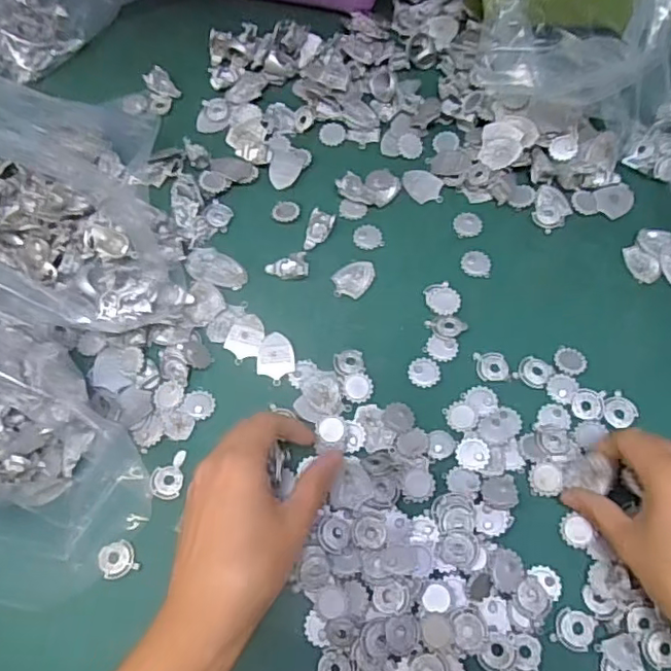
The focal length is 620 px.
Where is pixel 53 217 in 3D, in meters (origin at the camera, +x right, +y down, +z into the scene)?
(-0.208, -0.087, 0.458)

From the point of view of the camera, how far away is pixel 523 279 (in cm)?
45.0

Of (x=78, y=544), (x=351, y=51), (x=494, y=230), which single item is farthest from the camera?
(x=351, y=51)

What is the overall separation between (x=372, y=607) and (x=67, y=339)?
0.27 m

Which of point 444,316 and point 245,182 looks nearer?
point 444,316

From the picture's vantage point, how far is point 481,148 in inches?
19.17

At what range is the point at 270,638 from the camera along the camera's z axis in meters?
0.35

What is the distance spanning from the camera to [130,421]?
1.337 feet

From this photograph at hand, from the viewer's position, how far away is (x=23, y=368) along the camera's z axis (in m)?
0.38

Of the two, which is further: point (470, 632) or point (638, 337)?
point (638, 337)

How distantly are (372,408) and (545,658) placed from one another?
17.4 centimetres

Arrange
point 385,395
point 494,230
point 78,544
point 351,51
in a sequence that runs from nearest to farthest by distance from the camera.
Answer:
point 78,544 → point 385,395 → point 494,230 → point 351,51

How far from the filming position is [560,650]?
1.143 feet

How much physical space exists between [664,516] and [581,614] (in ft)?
0.27

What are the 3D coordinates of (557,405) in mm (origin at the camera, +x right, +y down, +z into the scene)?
(146, 46, 409)

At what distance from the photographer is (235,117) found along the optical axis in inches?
20.16

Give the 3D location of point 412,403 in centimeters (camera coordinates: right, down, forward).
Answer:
(5.1, 4.5, 41.2)

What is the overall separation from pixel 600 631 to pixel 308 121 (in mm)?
415

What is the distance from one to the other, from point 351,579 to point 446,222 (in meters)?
0.26

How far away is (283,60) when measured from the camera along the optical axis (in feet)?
1.74

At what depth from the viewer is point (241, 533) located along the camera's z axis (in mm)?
300

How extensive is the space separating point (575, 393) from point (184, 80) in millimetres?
411

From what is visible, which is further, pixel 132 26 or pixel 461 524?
pixel 132 26
